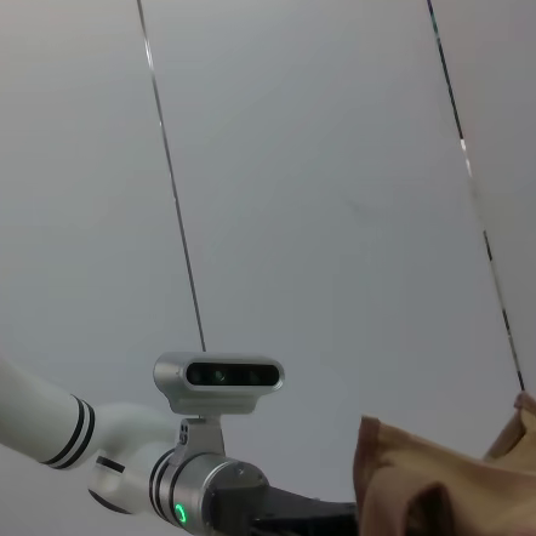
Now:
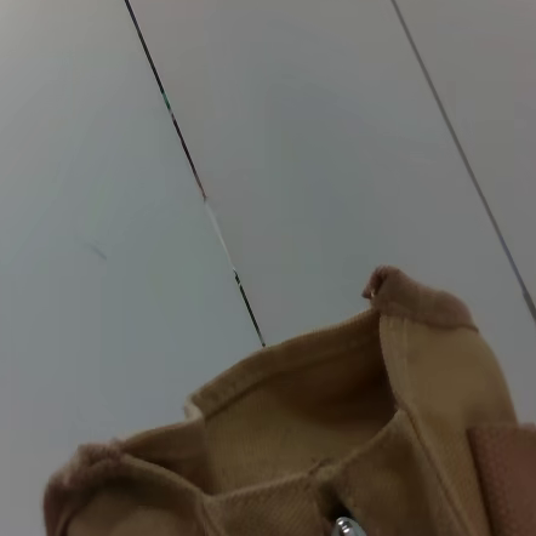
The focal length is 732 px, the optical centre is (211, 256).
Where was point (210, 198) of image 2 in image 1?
[476, 171]
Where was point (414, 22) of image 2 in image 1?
out of view
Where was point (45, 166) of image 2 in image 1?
[323, 127]
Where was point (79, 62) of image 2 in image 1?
[367, 29]
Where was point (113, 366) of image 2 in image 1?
[360, 316]
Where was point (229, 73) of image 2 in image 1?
[520, 52]
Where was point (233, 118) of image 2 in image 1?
[516, 97]
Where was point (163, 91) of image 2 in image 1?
[443, 61]
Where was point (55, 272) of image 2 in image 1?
[320, 224]
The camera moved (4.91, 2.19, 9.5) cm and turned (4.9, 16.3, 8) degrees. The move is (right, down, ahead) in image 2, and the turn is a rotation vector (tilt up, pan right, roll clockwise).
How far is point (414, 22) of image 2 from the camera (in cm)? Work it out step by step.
In image 1: out of view, so can't triangulate
Depth ≈ 61.6 cm
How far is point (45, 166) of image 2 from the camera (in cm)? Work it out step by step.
In image 1: (323, 127)
Lens distortion: small
With the camera's turn undone = (323, 127) rotated by (-4.9, -16.3, -8) degrees = (99, 191)
Parallax in x = 99 − 45 = 54 px
Pixels from centre = 99 − 211 = -112 px
Depth = (focal length × move right − pixels from centre × move ahead) / parallax = (732 × 4.91 − (-112) × 9.5) / 54 = (3594.12 − (-1064)) / 54 = 4658.12 / 54 = 86.3 cm
